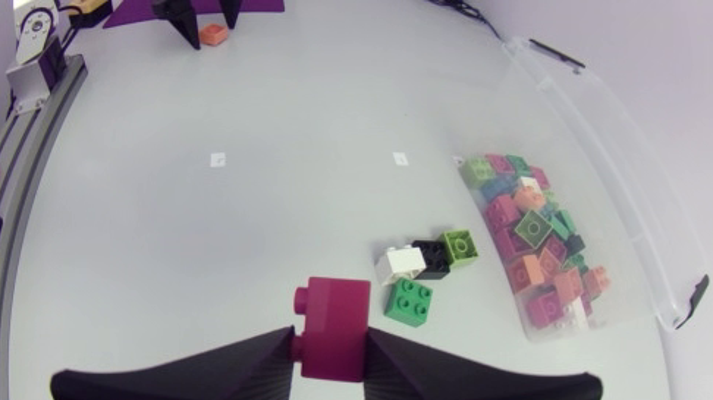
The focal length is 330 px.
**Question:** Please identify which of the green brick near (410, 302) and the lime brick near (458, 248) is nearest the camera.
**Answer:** green brick

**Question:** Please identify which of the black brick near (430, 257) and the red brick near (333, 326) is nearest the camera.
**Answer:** red brick

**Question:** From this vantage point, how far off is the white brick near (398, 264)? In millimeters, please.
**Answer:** 267

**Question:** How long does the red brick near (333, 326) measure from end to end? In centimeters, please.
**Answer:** 3.2

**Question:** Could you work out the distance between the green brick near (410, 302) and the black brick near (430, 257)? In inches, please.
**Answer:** 2.1

